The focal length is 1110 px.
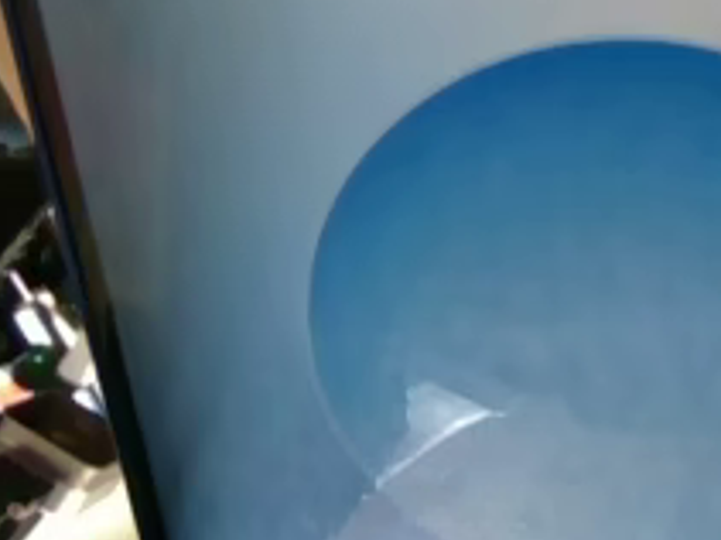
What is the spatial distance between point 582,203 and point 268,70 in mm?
24

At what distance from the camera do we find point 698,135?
0.249ft

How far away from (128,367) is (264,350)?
1.1cm

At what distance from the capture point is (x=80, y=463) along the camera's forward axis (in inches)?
17.20

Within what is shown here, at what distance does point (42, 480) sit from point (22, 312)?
60mm

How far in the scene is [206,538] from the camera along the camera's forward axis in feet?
0.324

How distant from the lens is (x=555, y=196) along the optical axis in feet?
0.263

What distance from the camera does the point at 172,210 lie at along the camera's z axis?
0.285ft

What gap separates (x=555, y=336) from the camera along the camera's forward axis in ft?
0.277

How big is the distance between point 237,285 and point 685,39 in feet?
0.125

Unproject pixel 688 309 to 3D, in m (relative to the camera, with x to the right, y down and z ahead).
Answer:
(0.025, 0.003, 0.081)

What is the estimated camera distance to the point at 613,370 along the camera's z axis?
3.33 inches

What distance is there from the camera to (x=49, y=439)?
437 millimetres

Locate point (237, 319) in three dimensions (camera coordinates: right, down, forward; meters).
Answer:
(-0.009, 0.004, 0.089)

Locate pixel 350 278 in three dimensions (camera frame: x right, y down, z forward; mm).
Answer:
(0, 1, 86)

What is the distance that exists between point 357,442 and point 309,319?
1.1 centimetres

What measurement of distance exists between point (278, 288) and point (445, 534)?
0.025 metres

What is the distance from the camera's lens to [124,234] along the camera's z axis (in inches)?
3.50
